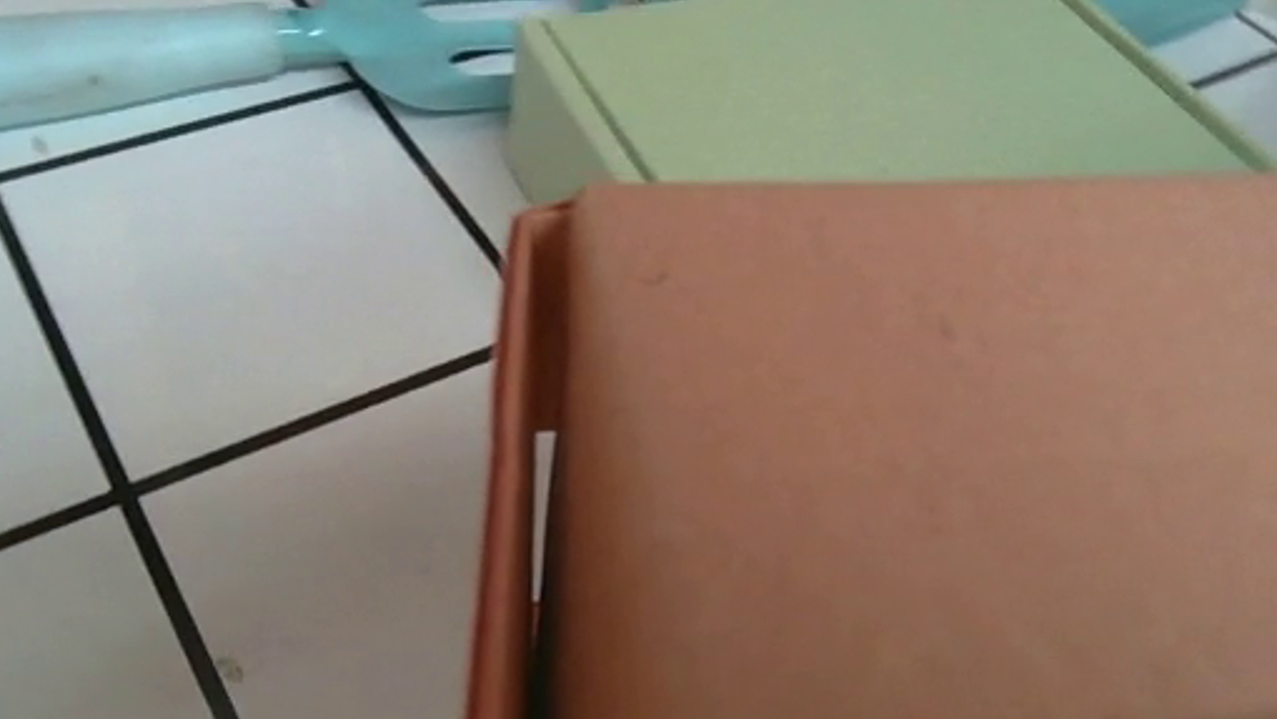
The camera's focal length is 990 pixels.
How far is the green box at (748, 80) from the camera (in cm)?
24.4
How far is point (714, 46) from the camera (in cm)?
22.6
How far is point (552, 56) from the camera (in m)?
0.218
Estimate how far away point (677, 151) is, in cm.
20.5
